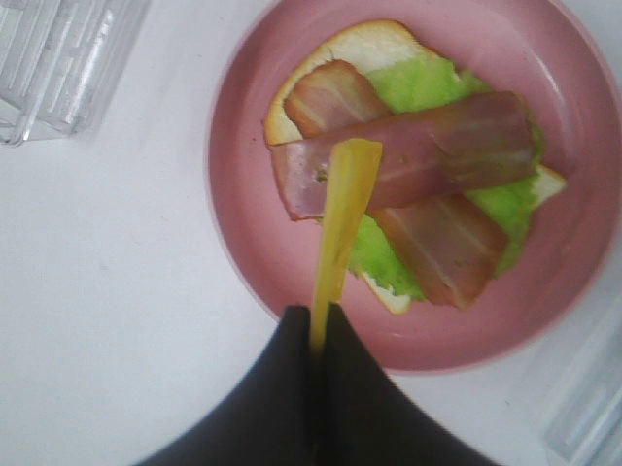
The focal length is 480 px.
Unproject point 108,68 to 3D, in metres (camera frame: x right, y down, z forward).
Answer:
(-0.120, -0.087, 0.289)

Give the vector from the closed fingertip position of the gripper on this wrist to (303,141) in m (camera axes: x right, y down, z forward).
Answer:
(-0.004, -0.068, 0.119)

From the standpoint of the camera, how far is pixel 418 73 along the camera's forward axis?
235mm

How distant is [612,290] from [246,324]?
0.199 m

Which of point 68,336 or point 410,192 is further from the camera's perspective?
point 68,336

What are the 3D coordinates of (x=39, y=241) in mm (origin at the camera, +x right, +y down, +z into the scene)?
(-175, 17, 315)

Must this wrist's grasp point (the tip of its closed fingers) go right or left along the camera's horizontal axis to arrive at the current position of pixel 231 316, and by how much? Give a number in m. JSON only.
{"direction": "left", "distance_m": 0.048}

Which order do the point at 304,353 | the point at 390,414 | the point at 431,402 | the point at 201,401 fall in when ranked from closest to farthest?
1. the point at 390,414
2. the point at 304,353
3. the point at 431,402
4. the point at 201,401

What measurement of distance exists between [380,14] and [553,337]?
192mm

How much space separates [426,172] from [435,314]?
0.266 ft

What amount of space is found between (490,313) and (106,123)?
0.806ft

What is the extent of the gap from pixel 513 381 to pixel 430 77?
167mm

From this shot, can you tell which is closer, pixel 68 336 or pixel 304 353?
pixel 304 353

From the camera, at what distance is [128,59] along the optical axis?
28.8 centimetres

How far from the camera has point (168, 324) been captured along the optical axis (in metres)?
0.303

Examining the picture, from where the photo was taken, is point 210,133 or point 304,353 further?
point 210,133

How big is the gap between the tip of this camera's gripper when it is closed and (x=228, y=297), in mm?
180

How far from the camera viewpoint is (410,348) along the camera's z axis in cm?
25.9

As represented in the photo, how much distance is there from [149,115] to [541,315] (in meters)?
0.240

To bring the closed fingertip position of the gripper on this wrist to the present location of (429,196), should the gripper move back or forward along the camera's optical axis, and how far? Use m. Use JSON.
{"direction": "forward", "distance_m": 0.114}

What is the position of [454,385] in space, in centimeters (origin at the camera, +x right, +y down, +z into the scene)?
(7.9, 9.4, 27.1)

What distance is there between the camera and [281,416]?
0.072m

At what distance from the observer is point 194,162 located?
28.8cm

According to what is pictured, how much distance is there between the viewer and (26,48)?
0.987 ft

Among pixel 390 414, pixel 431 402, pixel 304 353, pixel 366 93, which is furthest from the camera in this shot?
pixel 431 402

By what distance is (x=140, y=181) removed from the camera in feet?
0.973

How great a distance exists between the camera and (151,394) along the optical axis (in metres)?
0.310
